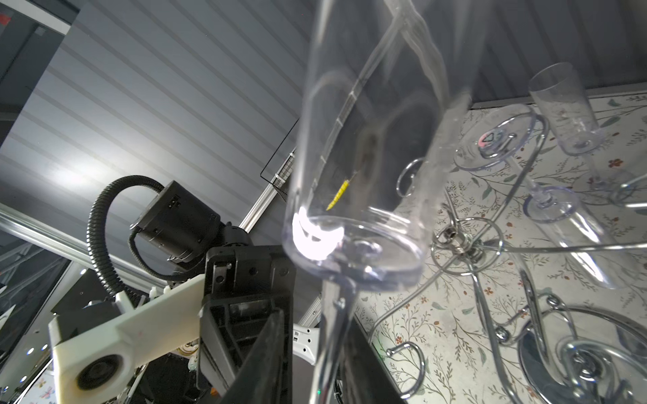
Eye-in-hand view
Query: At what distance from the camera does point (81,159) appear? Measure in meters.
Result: 0.560 meters
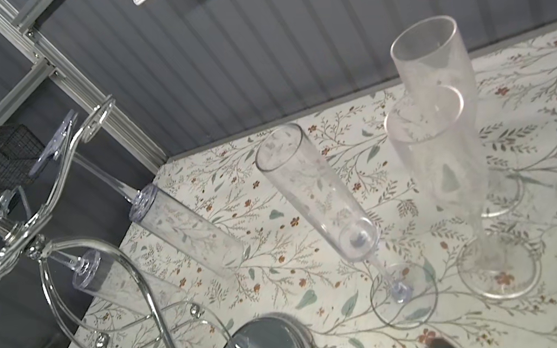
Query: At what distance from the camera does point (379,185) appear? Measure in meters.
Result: 0.536 meters
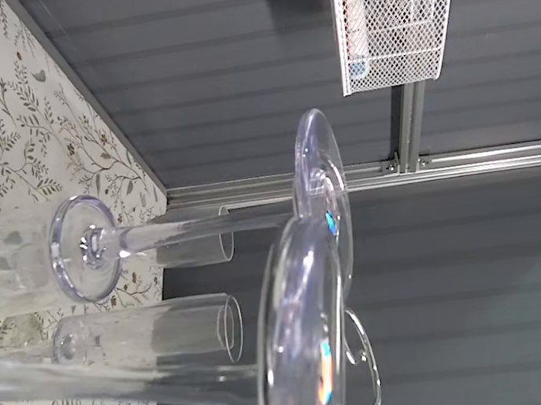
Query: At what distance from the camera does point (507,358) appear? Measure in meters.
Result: 0.824 meters
